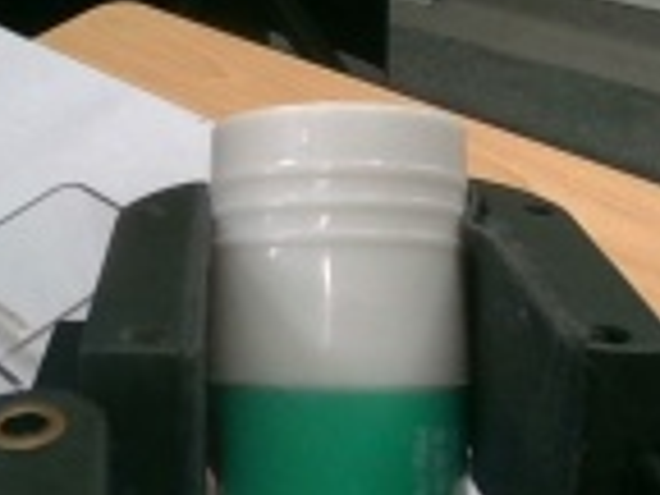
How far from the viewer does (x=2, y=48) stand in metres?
0.59

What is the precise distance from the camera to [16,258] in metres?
0.29

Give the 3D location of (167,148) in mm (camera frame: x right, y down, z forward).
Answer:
(-82, -49, 490)

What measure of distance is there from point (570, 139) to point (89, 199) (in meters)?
1.36

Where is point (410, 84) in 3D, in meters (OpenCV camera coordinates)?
(0.135, -0.282, 1.729)

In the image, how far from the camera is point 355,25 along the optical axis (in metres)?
1.47

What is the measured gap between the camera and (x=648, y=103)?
5.333 ft

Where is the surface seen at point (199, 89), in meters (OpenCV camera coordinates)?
(-0.076, -0.091, 0.566)

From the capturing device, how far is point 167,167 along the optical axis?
1.560 ft

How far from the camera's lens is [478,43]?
1819mm

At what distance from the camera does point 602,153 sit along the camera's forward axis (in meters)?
1.53

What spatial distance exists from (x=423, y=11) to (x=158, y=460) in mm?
1924

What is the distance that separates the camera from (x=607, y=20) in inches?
69.63

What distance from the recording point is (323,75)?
0.57m

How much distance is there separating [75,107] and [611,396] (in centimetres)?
48.5
